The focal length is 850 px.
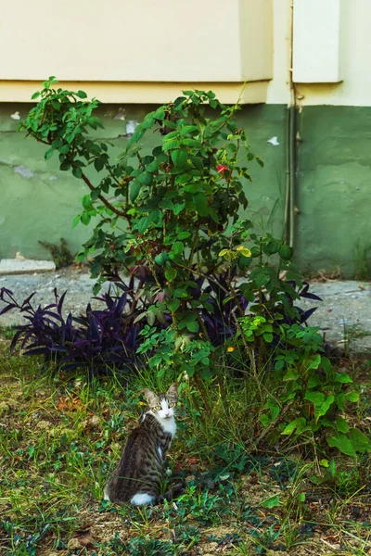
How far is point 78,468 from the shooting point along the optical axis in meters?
3.70

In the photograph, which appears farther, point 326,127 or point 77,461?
point 326,127

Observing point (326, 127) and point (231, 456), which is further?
point (326, 127)

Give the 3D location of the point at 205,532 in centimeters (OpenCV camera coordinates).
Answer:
(8, 97, 322)

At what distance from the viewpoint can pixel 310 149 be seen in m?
5.77

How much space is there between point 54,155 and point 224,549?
145 inches

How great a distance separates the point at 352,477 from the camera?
342 centimetres

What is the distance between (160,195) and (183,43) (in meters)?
2.28

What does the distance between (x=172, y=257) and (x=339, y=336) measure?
5.77 ft

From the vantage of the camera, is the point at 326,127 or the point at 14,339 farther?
the point at 326,127

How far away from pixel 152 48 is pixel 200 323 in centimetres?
246

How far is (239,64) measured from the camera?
17.9ft

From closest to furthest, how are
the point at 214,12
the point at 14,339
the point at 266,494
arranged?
1. the point at 266,494
2. the point at 14,339
3. the point at 214,12

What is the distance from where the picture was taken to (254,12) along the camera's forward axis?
546cm

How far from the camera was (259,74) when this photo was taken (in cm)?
556

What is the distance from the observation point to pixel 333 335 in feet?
16.2

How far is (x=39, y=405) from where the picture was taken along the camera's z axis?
4.26m

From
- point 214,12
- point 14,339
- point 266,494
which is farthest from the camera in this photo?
point 214,12

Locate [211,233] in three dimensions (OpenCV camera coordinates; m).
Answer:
(0.12, -0.20, 3.85)

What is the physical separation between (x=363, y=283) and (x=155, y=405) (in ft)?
8.91

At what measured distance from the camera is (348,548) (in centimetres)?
309

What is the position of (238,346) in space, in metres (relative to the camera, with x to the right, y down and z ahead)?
(0.26, 0.33, 4.12)

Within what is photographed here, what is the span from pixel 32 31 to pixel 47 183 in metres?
1.06
